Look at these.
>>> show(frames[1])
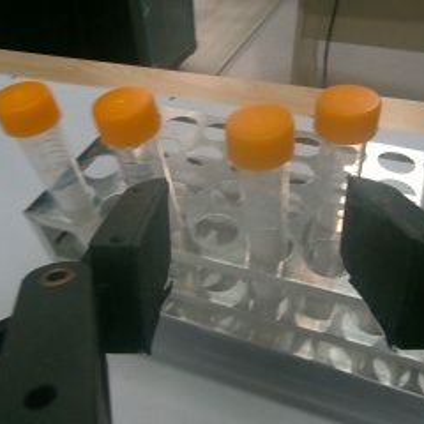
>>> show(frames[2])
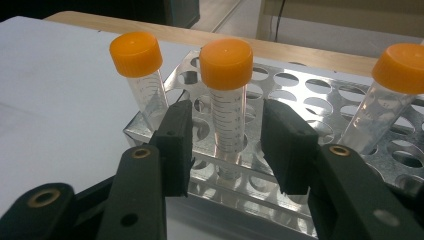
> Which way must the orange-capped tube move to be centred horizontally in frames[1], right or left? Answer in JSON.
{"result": "right"}
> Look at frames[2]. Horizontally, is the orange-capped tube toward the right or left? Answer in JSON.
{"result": "right"}
